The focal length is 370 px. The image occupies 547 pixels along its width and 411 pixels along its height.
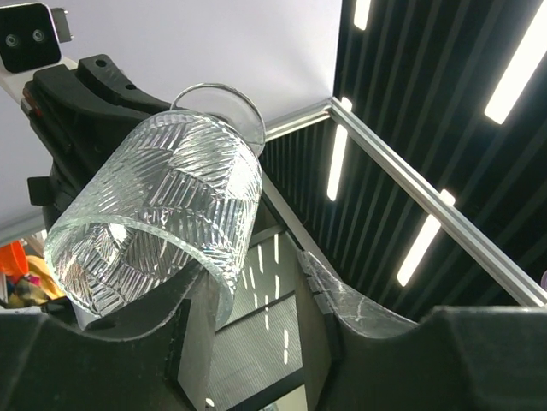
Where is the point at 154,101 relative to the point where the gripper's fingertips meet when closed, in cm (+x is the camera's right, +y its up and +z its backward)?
(-6.9, 8.5, -8.4)

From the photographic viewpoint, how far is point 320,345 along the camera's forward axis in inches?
3.32

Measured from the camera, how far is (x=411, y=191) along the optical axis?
2.461 feet

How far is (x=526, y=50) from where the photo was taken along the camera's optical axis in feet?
5.105

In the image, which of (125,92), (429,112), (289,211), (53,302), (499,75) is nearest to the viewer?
(125,92)

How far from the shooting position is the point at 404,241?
9.569 feet

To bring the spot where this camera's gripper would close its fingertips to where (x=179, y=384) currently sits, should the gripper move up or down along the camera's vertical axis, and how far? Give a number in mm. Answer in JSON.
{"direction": "down", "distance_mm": 19}

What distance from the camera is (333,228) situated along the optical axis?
3838mm

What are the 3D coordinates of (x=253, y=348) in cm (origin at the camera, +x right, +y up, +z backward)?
(-21.0, -146.8, -376.7)

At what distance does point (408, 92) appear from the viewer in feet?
7.282

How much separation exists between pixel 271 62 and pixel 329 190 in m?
2.863

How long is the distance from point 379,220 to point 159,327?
3.170 metres

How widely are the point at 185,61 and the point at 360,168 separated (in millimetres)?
2594

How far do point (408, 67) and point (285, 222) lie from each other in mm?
2474

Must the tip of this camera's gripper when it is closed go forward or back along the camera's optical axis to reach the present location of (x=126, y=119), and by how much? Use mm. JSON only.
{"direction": "forward", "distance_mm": 71}

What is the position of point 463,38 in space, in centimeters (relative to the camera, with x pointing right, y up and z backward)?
(93.1, 82.0, -182.9)

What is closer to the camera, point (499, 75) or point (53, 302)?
point (53, 302)

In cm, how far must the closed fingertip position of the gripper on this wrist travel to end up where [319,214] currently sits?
395.6

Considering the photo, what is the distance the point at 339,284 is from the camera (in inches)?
3.97

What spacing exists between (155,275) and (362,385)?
109 mm

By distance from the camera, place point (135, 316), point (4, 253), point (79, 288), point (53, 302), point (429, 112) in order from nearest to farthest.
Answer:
point (135, 316)
point (79, 288)
point (53, 302)
point (4, 253)
point (429, 112)

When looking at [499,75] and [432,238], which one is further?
[432,238]

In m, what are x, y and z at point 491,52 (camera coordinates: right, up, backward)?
(1.011, 0.710, -1.738)

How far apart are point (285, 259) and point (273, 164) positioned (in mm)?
1152

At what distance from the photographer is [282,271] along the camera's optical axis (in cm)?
420.6

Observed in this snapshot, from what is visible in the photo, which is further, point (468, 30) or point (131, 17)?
point (468, 30)

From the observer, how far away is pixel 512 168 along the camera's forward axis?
183.3cm
